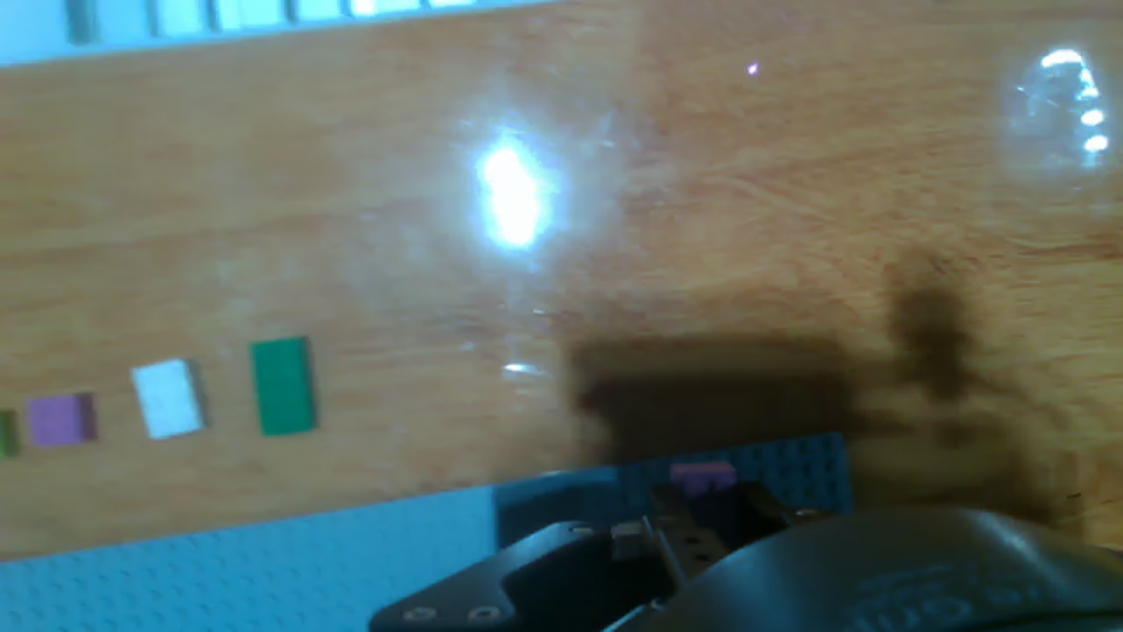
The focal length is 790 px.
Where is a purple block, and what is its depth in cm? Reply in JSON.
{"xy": [60, 415], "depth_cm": 26.2}
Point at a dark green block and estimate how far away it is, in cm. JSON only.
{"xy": [283, 376], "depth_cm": 26.5}
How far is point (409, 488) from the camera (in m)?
0.28
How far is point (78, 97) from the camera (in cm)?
26.6
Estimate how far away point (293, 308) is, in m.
0.27
